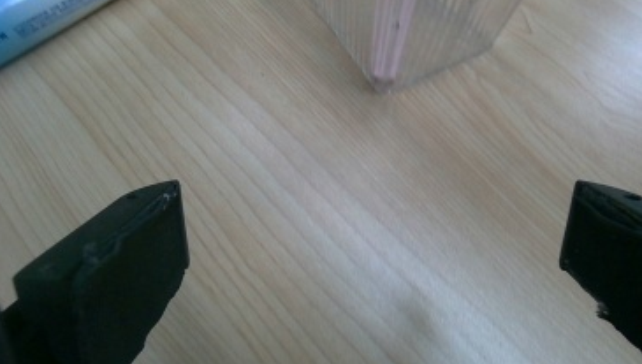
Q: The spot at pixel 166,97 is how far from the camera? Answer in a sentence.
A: The spot at pixel 166,97 has a depth from the camera of 20.8 centimetres.
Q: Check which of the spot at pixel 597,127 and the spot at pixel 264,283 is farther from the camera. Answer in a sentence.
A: Between the spot at pixel 597,127 and the spot at pixel 264,283, the object deeper in the scene is the spot at pixel 597,127.
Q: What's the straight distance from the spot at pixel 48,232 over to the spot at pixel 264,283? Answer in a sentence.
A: From the spot at pixel 48,232 to the spot at pixel 264,283 it is 10.3 centimetres.
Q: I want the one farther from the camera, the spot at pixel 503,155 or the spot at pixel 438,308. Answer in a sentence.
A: Of the spot at pixel 503,155 and the spot at pixel 438,308, the one farther from the camera is the spot at pixel 503,155.
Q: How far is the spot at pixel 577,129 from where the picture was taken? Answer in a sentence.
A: The z-distance from the camera to the spot at pixel 577,129 is 19.4 centimetres.
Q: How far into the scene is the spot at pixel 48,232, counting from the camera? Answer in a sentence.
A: The camera sees the spot at pixel 48,232 at a depth of 18.1 centimetres.
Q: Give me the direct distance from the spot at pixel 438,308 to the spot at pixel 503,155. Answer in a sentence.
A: Between the spot at pixel 438,308 and the spot at pixel 503,155, the distance is 8.4 centimetres.
